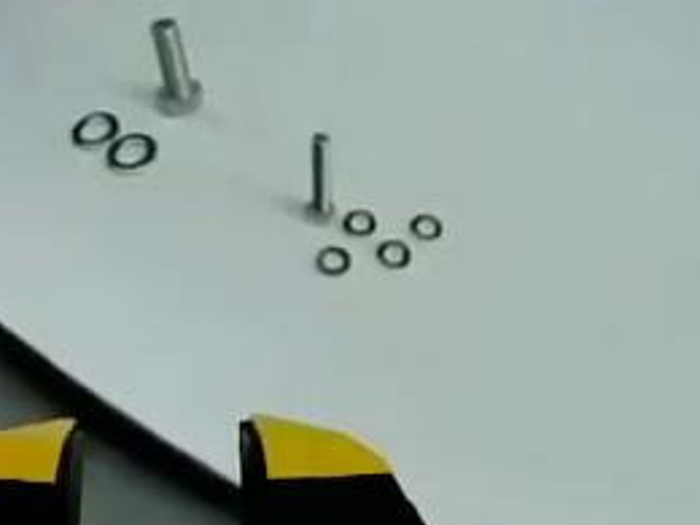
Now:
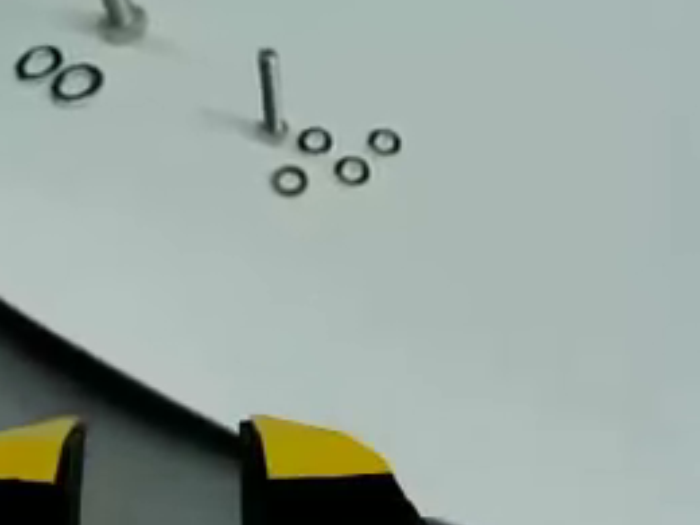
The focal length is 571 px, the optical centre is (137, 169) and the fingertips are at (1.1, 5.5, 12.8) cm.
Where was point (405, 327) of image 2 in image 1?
[434, 406]
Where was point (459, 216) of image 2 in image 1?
[493, 300]
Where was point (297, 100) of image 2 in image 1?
[345, 183]
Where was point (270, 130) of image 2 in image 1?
[317, 210]
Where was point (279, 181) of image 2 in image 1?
[323, 260]
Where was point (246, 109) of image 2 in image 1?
[294, 188]
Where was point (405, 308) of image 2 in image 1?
[436, 388]
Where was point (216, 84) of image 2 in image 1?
[266, 162]
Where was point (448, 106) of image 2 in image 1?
[488, 187]
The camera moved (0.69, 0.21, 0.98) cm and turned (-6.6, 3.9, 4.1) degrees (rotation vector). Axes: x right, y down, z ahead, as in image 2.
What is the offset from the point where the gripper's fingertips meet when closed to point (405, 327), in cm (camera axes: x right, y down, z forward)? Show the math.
In image 1: (434, 406)
Lens distortion: too large to triangulate
Estimated depth ≈ 23.1 cm
Right of the camera ≈ 12.1 cm
Down from the camera ≈ 7.1 cm
From the fingertips = (right, down, depth) − fingertips = (12.1, 7.1, 23.1) − (1.1, 5.5, 12.8) = (11.0, 1.6, 10.3) cm
If I closed now, would that point be between the fingertips? no
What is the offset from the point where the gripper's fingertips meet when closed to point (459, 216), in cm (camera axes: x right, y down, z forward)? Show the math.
In image 1: (493, 300)
Lens distortion: too large to triangulate
Estimated depth ≈ 25.4 cm
Right of the camera ≈ 16.1 cm
Down from the camera ≈ 2.4 cm
From the fingertips = (right, down, depth) − fingertips = (16.1, 2.4, 25.4) − (1.1, 5.5, 12.8) = (15.0, -3.1, 12.6) cm
If I closed now, would that point be between the fingertips? no
